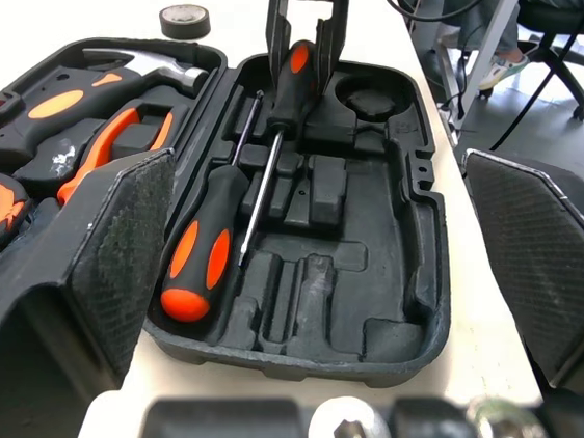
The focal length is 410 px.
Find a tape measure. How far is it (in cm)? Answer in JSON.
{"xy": [182, 21], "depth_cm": 39.5}
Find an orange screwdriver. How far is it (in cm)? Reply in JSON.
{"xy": [191, 283], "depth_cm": 18.4}
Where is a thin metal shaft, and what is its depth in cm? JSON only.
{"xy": [276, 143], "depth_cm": 25.2}
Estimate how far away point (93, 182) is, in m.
0.07
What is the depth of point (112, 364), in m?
0.07
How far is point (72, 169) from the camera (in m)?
0.23
